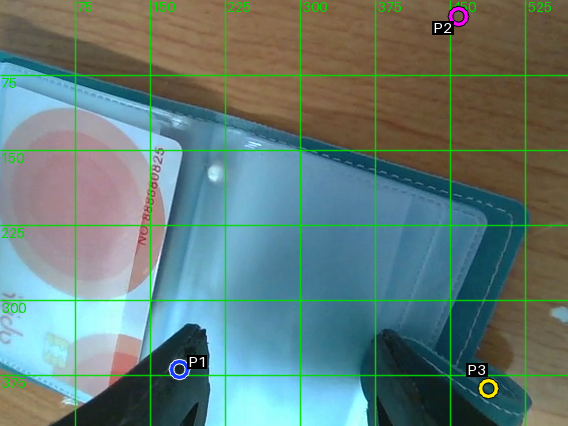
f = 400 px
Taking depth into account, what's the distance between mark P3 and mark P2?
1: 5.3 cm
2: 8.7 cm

2: 8.7 cm

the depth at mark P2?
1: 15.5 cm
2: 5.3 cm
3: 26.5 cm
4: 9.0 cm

4: 9.0 cm

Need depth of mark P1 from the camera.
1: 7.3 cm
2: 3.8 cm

1: 7.3 cm

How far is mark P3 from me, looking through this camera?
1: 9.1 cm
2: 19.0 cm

1: 9.1 cm

